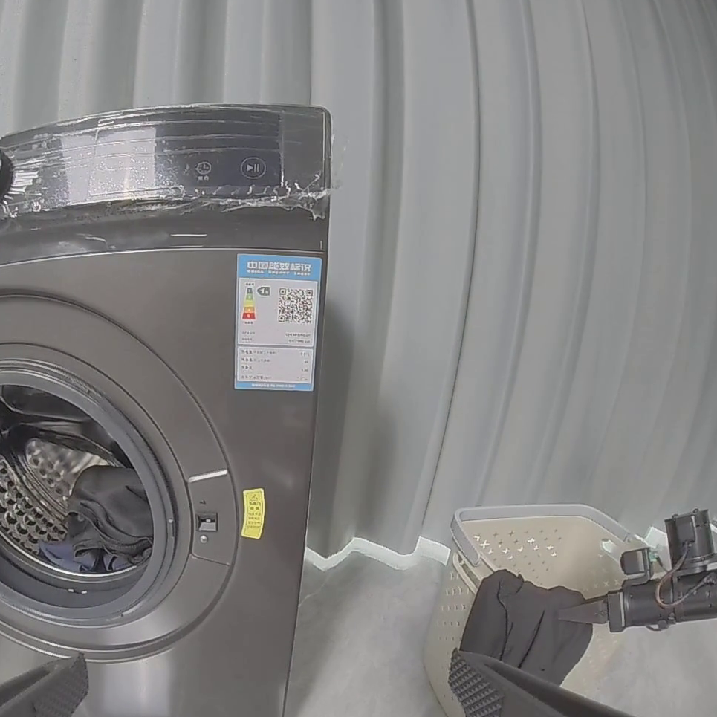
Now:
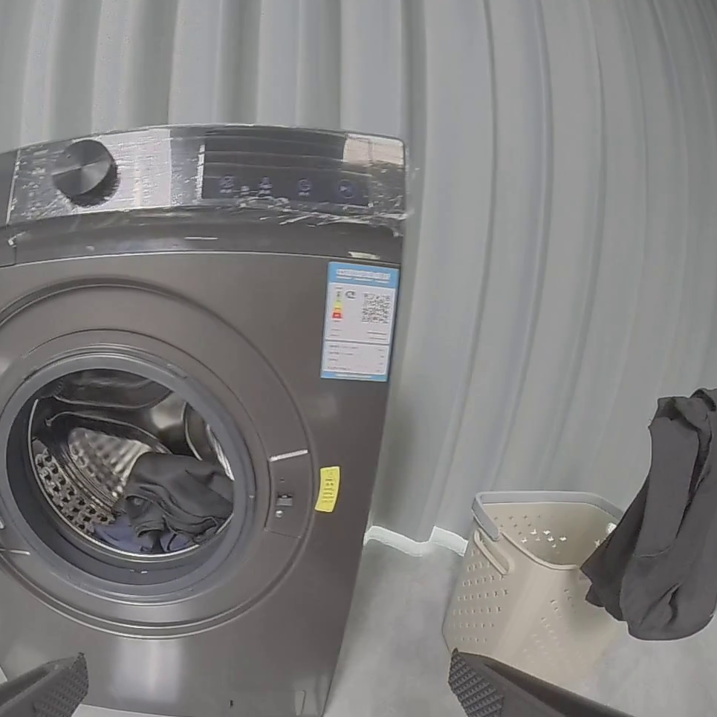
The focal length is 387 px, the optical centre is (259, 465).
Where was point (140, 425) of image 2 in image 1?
[91, 436]
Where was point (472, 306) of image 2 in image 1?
[454, 305]
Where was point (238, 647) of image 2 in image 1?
[178, 674]
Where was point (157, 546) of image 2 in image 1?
[99, 565]
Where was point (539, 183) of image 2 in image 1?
[526, 173]
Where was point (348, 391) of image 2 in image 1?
[271, 402]
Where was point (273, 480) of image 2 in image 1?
[194, 502]
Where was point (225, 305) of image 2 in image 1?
[124, 311]
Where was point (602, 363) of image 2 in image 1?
[598, 364]
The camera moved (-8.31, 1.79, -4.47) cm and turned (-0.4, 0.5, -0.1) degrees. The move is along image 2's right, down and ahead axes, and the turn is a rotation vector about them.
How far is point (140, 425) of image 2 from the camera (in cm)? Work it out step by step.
Match in image 1: (91, 436)
Lens distortion: too large to triangulate
Estimated depth ≈ 70.6 cm
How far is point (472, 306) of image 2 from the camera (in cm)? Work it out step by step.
Match in image 1: (454, 305)
Lens distortion: too large to triangulate
Estimated depth ≈ 84.2 cm
